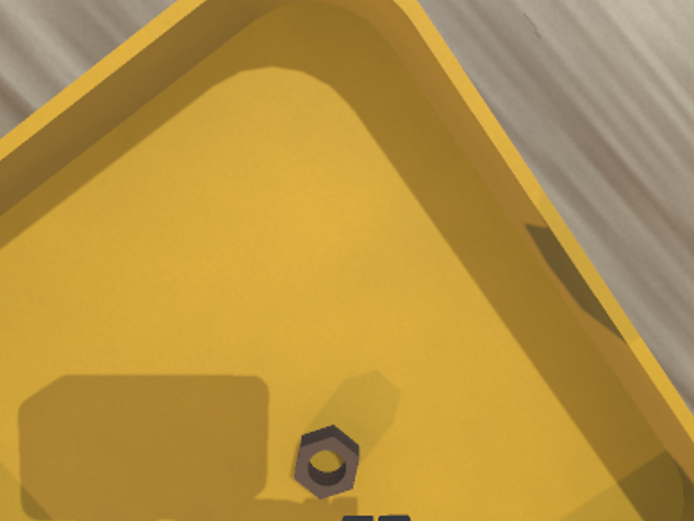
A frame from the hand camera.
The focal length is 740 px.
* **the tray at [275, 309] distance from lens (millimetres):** 157
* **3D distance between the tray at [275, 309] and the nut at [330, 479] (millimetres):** 39
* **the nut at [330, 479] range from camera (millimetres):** 159
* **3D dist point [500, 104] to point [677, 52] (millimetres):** 38
